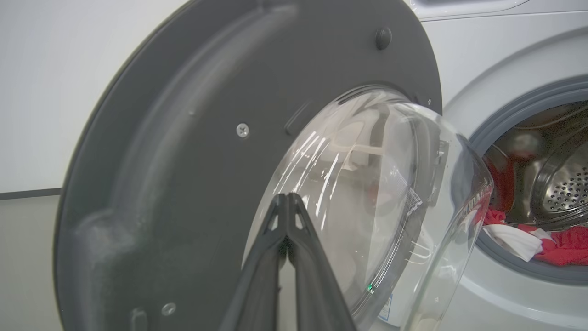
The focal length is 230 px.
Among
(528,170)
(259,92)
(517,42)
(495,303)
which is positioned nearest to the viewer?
(259,92)

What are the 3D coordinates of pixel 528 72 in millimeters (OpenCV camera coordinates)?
(325, -120, 290)

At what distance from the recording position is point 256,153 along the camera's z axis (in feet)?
0.367

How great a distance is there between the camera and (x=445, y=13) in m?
0.313

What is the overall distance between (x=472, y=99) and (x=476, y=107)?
1.3 centimetres

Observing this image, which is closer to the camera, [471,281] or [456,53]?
[456,53]

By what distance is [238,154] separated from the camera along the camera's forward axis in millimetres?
108

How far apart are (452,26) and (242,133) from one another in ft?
1.228

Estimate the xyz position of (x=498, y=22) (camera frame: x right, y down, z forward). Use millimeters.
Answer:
(277, -185, 285)

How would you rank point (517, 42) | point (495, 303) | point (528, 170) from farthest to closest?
point (528, 170) → point (495, 303) → point (517, 42)

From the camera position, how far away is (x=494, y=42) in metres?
0.293

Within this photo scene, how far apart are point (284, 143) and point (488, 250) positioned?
1.554 feet

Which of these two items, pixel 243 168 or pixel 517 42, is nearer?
pixel 243 168

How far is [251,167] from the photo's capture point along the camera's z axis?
0.112 meters

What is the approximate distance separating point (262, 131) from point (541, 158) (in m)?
0.800

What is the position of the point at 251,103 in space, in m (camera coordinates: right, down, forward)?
(-0.019, -0.026, 0.106)

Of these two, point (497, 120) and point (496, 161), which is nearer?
point (497, 120)

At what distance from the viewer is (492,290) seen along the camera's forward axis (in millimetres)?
394

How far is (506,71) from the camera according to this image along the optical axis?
305 mm

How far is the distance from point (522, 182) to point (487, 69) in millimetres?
499

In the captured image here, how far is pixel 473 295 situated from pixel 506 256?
3.83 inches

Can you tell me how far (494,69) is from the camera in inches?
12.17

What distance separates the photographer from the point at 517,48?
282 millimetres
